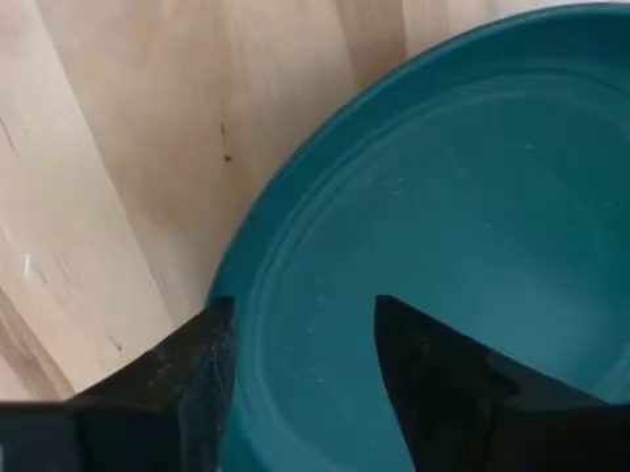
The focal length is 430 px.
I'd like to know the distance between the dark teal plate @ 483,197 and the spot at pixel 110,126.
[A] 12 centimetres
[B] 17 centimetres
A
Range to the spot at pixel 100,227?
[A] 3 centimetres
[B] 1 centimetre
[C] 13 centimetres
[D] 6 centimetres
C
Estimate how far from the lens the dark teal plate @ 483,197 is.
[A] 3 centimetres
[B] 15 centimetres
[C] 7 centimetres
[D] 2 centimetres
B
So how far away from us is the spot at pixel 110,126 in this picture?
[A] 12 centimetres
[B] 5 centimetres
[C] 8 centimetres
A
